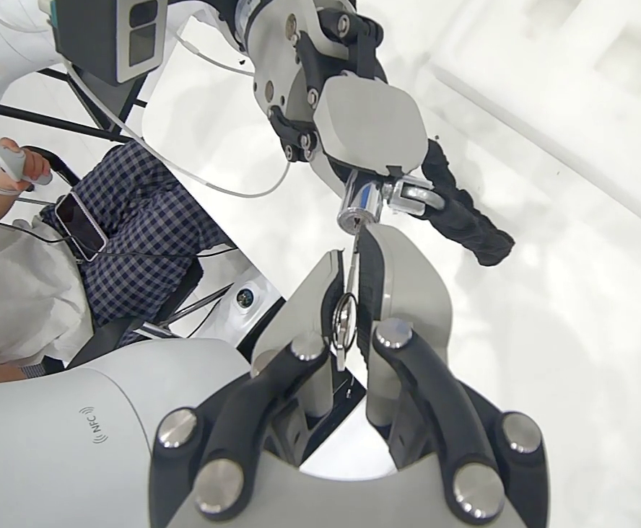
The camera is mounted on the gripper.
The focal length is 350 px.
Let me know whether the point at (281, 48) is farther from the camera than 0.3 metres. Format: JSON
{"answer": false}
What's the distance from my viewpoint to the point at (29, 512)? [m] Format: JSON
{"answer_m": 0.272}
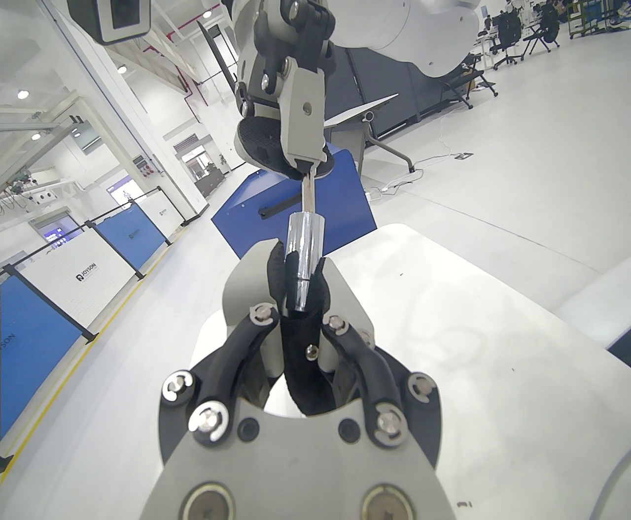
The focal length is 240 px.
Let me know whether the key at (309, 190) is farther from the camera than 0.07 metres. Format: JSON
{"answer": true}
What's the distance from my viewpoint to the lock at (301, 245)? [m] Format: JSON
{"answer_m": 0.121}
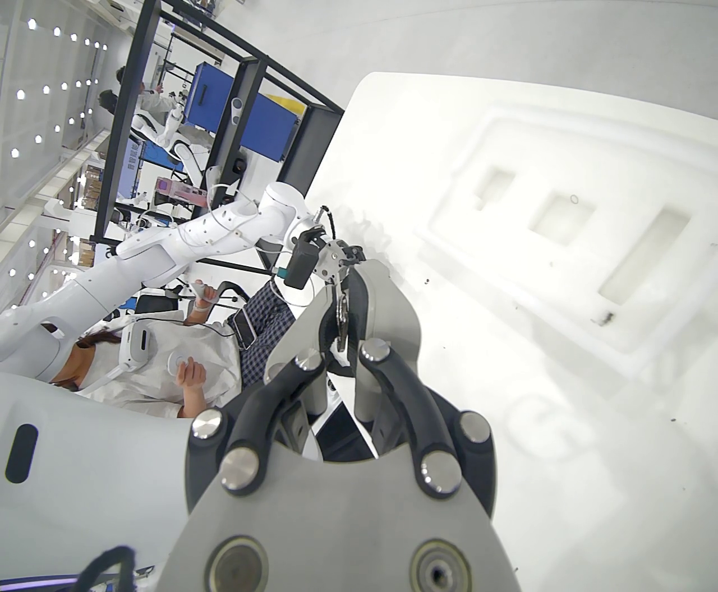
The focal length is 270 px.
Let me know whether the point at (613, 486) is farther from the camera than 0.1 metres. Format: JSON
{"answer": true}
What's the distance from my viewpoint to the key at (341, 316)? [m] Format: JSON
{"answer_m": 0.116}
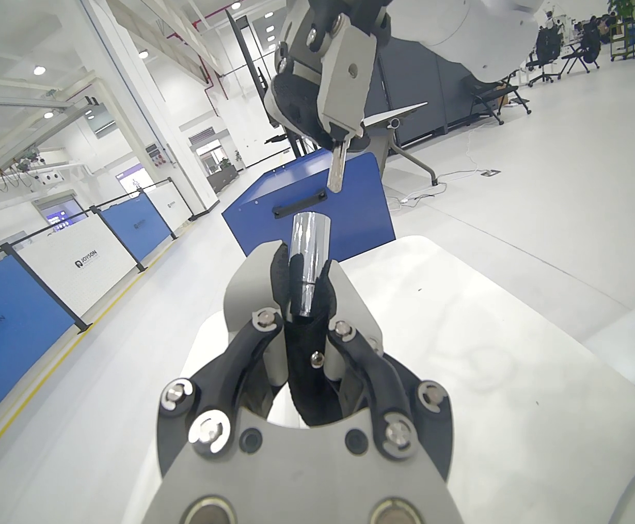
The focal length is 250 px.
Let me know whether the point at (124, 318) is farther from the camera than 4.1 metres. Format: JSON
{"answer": false}
What's the distance from my viewpoint to the blue box-shaped cabinet at (352, 207)? [m] Format: JSON
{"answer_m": 0.624}
